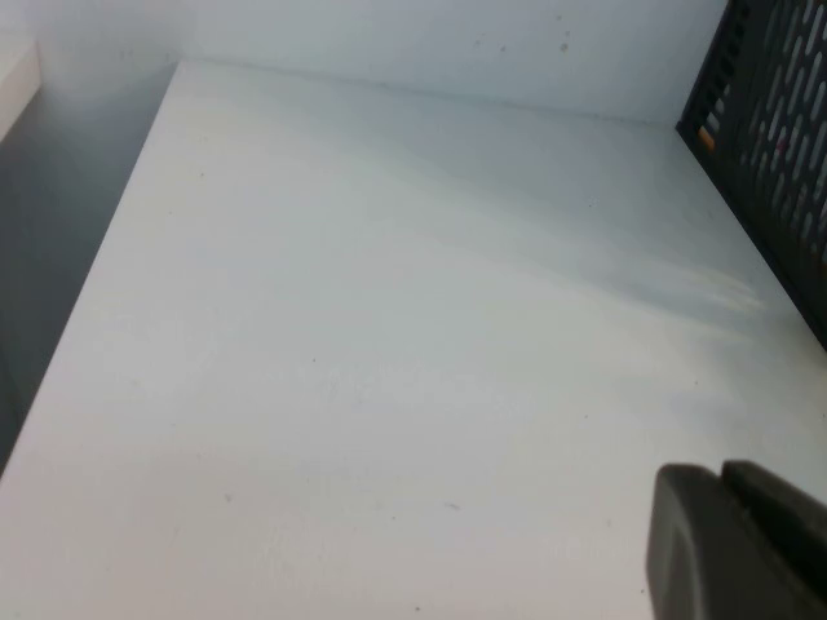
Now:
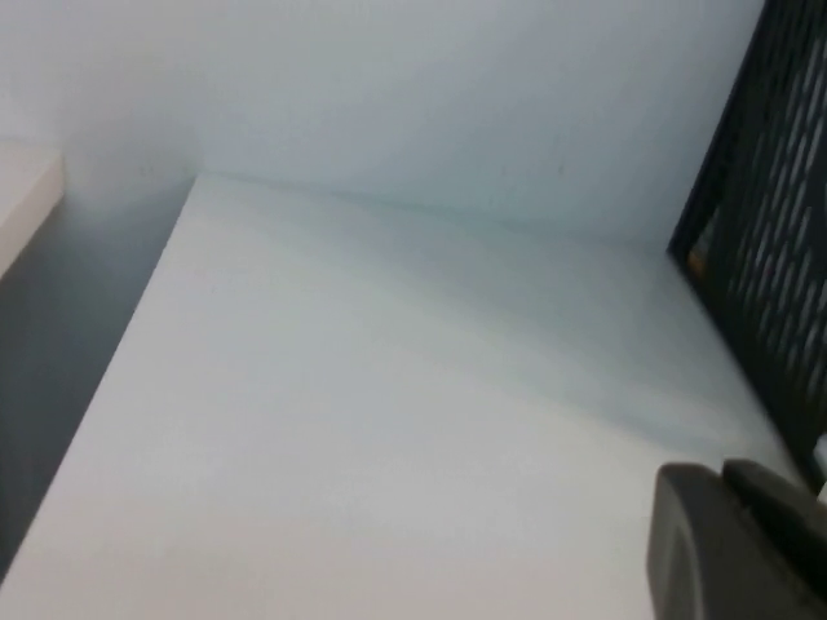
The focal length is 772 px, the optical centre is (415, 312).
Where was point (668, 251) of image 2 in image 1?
[677, 128]
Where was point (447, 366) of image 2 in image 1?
[446, 251]
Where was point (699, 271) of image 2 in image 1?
[710, 147]
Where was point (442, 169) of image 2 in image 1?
[440, 46]
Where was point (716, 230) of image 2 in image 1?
[728, 106]
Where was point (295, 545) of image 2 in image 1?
[292, 427]
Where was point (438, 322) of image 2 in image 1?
[437, 207]
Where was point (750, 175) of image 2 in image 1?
[766, 44]
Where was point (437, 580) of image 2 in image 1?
[436, 459]
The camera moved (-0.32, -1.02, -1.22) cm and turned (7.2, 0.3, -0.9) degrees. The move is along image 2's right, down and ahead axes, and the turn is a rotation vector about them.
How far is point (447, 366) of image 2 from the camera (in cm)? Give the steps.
Match in image 1: (446, 251)
Lens distortion: small
Without the rotation = (446, 251) rotated by (-7.2, -0.3, 0.9) degrees = (442, 349)
Shift in y = 349 − 366 = -17 px
Pixels from centre = 349 − 312 = 37 px
Depth = (focal length × move down − pixels from centre × move ahead) / shift = (772 × (-1.02) − 37 × (-1.22)) / (-17) = (-787.44 − (-45.14)) / (-17) = -742.3 / (-17) = 43.7 cm
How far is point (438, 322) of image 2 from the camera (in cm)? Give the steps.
Match in image 1: (437, 207)
Lens distortion: small
Without the rotation = (437, 207) rotated by (-7.2, -0.3, 0.9) degrees = (434, 305)
Shift in y = 305 − 322 = -17 px
Pixels from centre = 305 − 312 = -7 px
Depth = (focal length × move down − pixels from centre × move ahead) / shift = (772 × (-1.02) − (-7) × (-1.22)) / (-17) = (-787.44 − 8.54) / (-17) = -795.98 / (-17) = 46.8 cm
